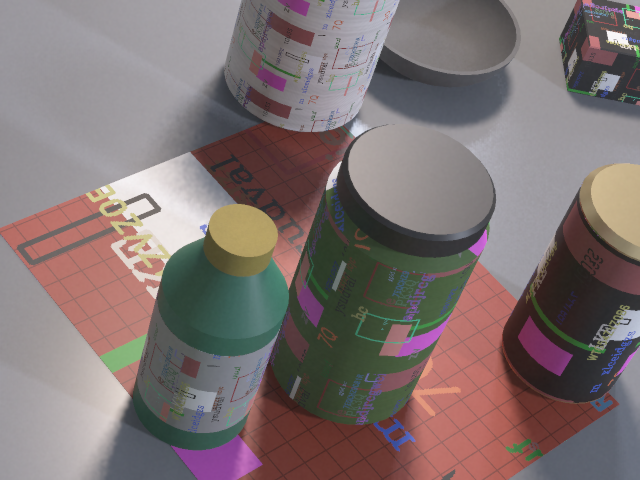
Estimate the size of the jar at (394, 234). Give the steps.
Actual size ≈ 15.4 cm
Opposite edges: (310, 412), (443, 134)
Size in the image = sqrt((443 - 310)^2 + (412 - 134)^2) = 308 px
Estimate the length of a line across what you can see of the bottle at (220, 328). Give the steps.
Actual size ≈ 5.6 cm
Opposite edges: (154, 306), (273, 346)
Size in the image = sqrt((273 - 154)^2 + (346 - 306)^2) = 126 px
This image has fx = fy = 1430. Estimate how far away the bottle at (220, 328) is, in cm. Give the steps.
Depth = focal length * actual size / size in the image = 1430 * 5.6 / 126 = 63.6 cm
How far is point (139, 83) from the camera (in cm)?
84.2
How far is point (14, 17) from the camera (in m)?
0.853
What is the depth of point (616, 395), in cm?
77.1
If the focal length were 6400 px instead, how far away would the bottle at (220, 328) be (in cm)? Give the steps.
Depth = focal length * actual size / size in the image = 6400 * 5.6 / 126 = 284.4 cm
